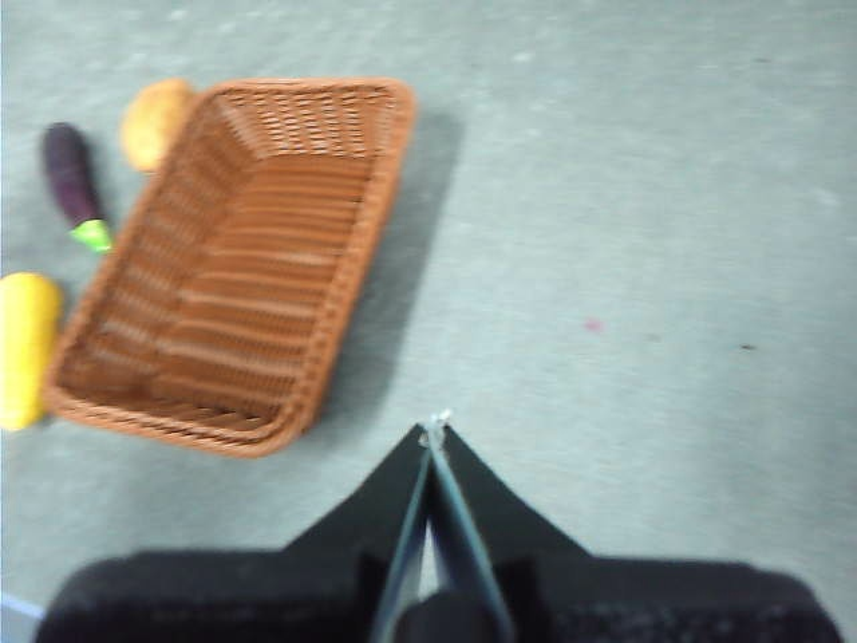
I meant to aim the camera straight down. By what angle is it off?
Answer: 30 deg.
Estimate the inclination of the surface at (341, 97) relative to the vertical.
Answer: 14 deg.
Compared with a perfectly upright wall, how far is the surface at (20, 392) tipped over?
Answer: 46 deg.
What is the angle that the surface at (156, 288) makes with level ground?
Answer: 78 deg.
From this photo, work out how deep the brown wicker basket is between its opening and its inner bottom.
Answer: 6.0 centimetres.
